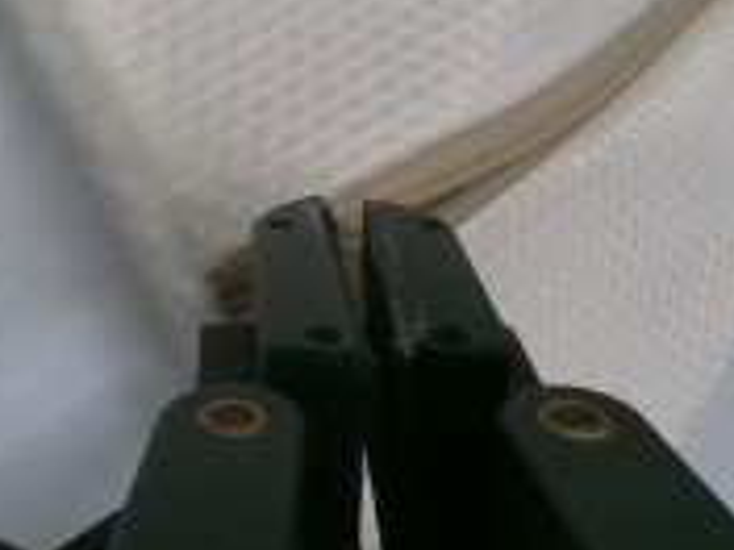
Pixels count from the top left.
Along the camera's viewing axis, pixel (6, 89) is 13.2 centimetres out.
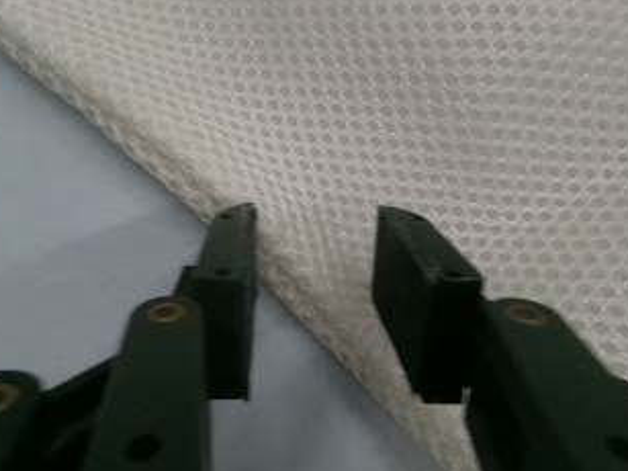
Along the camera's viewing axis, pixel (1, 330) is 11.2 centimetres out.
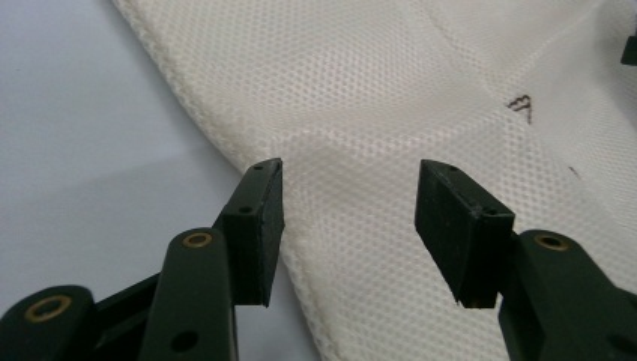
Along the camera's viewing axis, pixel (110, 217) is 12.1 centimetres out.
